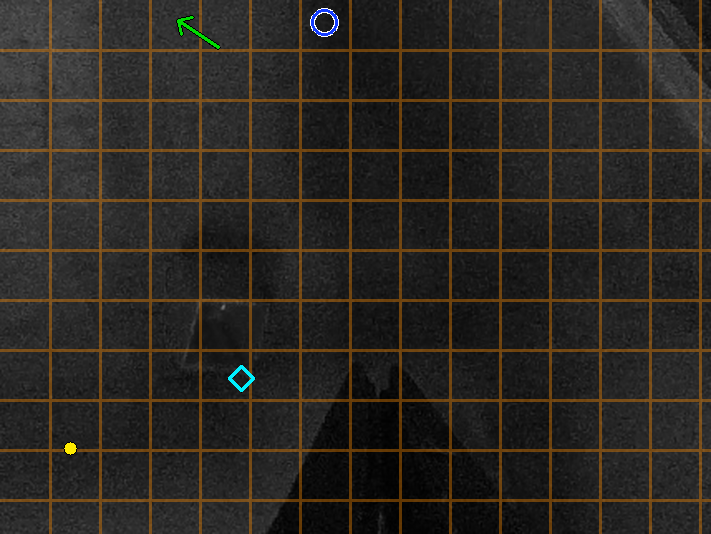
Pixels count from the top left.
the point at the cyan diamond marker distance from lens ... 0.302 m
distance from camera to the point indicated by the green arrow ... 0.412 m
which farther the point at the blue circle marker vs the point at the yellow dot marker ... the point at the blue circle marker
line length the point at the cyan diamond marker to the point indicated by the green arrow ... 0.245 m
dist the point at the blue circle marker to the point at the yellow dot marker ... 0.311 m
